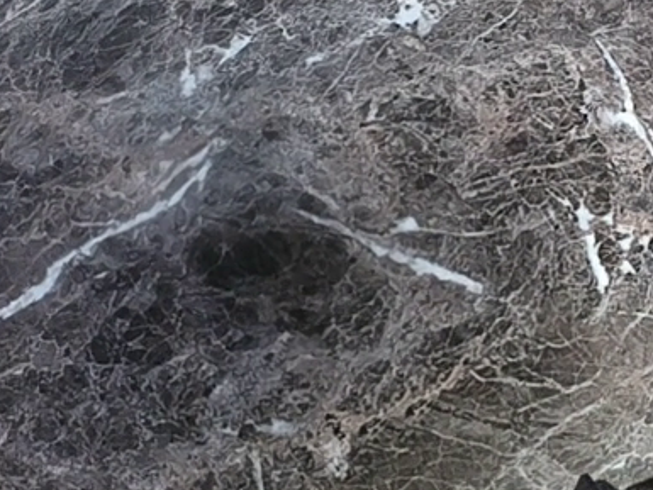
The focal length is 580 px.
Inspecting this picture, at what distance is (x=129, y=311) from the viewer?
0.806 ft

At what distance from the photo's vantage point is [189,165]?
0.858ft

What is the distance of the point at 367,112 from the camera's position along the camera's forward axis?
260 millimetres

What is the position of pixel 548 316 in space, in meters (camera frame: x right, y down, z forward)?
(0.092, 0.030, 0.229)

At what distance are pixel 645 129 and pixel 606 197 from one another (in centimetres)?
4.4

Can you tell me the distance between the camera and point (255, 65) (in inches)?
10.72

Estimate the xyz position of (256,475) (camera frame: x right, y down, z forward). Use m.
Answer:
(-0.028, 0.094, 0.223)

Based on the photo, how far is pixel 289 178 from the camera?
0.26 metres

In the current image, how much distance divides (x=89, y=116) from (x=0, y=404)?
0.490ft

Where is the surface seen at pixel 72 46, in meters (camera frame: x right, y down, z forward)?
(-0.141, -0.109, 0.288)

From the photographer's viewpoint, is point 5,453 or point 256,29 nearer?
point 5,453

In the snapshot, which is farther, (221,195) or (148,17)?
(148,17)

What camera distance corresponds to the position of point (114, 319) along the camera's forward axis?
24.5cm

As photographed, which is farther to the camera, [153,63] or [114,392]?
[153,63]

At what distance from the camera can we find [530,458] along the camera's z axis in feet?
0.70

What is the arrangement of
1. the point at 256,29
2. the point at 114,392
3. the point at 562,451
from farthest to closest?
the point at 256,29, the point at 114,392, the point at 562,451

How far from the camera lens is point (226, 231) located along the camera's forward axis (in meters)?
0.25

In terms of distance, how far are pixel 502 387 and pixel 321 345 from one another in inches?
2.99

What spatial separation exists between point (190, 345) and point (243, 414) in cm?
3.7

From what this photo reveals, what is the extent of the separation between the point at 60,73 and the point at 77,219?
0.289 ft

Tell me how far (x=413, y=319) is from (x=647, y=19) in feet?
0.67

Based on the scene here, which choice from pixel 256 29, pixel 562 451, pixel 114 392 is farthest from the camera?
pixel 256 29

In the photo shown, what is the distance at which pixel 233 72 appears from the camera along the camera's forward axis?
272 millimetres
